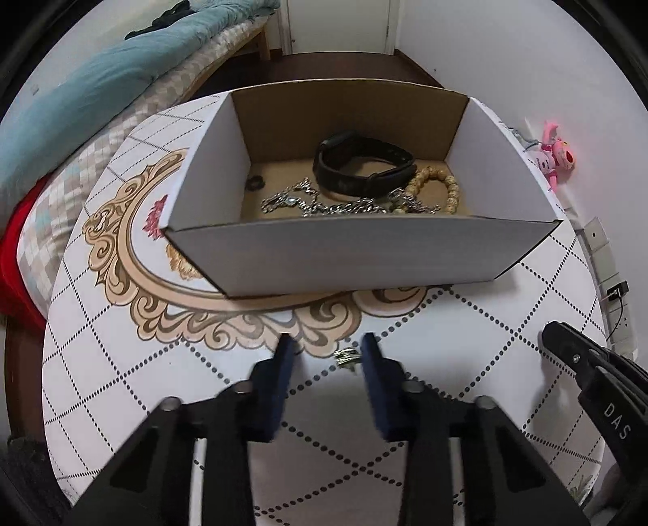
### Say how far point [496, 277] is from the open cardboard box at [345, 250]. In centimeters, please. No need to be exact. Leave out the unit.
11

### Say how far the black watch at [365, 166] is from point [334, 322]. In centimeters, please. No need to be exact. Leave out the unit.
12

### Say how far point [244, 153] is from point [276, 74]. In centimeters, please. No need to be exact. Leave out the unit.
161

